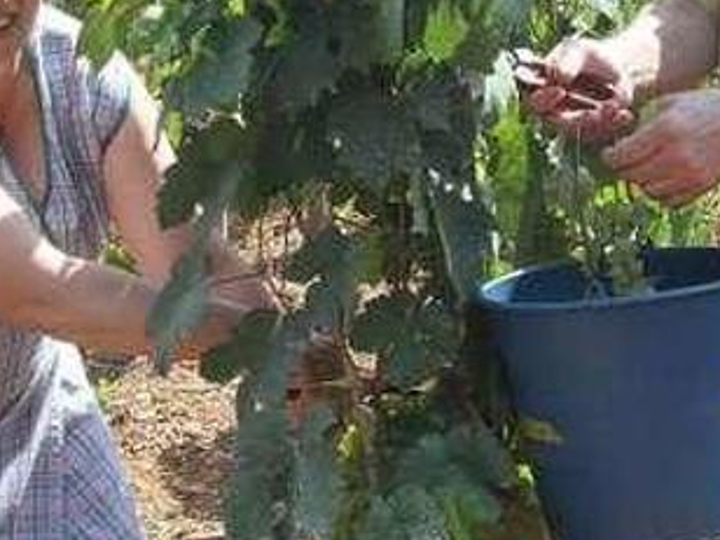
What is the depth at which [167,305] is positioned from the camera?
246 centimetres

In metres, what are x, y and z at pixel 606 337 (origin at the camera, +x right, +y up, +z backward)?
(0.25, -0.07, -2.36)

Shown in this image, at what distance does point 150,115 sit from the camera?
9.74ft

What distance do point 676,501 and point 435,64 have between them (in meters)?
0.53

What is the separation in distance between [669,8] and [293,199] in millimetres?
526

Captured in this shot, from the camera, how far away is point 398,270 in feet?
8.58

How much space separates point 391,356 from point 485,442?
0.14 meters

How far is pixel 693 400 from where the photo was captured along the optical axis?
7.79ft

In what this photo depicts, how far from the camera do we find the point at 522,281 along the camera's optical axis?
2.63 meters

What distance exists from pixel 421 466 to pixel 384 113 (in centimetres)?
38

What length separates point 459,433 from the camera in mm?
2485

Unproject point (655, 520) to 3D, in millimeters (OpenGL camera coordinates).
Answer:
(312, -264, -2433)

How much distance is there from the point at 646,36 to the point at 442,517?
2.06 feet

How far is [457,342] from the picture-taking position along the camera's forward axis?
2505 mm

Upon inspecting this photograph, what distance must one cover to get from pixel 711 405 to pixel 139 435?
4.29 metres

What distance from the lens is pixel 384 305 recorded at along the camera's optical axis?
2.55 metres

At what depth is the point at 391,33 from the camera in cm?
232

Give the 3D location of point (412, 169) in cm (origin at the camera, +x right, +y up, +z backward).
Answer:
(6, 11, -242)
